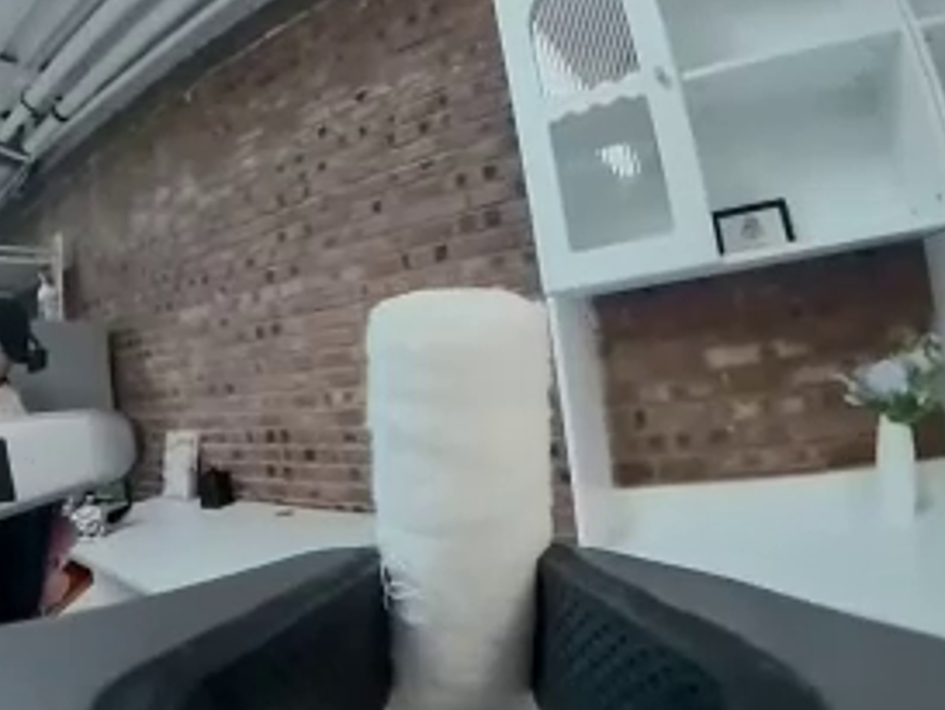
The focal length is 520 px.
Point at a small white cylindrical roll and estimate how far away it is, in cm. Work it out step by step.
Position in the image: (455, 493)
Opposite edges: (375, 526), (552, 518)
Size in pixels = √((552 - 375)² + (526 - 518)²) = 177 px
Real size ≈ 3.6 cm
Distance = focal length × real size / size in pixels = 520 × 3.6 / 177 = 10.6 cm
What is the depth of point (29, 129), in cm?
222.5
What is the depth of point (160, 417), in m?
1.935
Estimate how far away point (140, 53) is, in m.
1.858
